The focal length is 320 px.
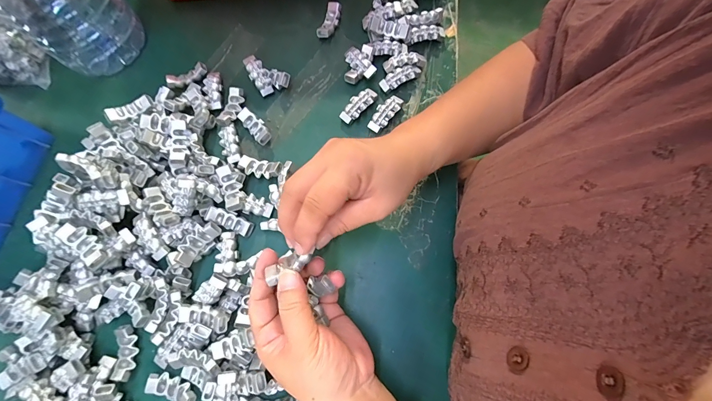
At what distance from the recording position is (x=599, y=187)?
0.562ft

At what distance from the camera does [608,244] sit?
0.16 metres

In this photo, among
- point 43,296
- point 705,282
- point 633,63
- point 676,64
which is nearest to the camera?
point 705,282

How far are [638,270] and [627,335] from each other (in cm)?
3.1

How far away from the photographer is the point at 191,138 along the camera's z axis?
33.6 centimetres

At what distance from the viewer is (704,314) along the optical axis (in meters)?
0.13

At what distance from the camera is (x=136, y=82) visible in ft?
1.29

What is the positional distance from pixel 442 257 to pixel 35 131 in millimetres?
462

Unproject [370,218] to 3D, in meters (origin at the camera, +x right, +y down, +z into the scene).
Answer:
(0.011, 0.013, 0.237)

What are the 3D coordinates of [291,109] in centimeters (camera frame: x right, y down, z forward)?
(-7.4, -10.5, 37.1)

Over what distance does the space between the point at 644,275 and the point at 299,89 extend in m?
0.35

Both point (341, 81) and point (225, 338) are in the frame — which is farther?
point (341, 81)

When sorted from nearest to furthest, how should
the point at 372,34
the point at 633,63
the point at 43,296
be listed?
1. the point at 633,63
2. the point at 43,296
3. the point at 372,34

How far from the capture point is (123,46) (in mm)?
397

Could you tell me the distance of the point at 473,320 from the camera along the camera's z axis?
21.4cm

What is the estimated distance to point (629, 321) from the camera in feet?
0.50

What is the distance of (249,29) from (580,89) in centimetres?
36.7

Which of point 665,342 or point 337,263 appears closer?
point 665,342

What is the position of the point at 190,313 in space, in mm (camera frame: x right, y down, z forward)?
(-151, 103, 293)

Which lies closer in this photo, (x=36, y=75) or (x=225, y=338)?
(x=225, y=338)

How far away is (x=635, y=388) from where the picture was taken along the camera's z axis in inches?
5.45

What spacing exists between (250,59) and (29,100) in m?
0.28

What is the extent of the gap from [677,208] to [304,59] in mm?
364
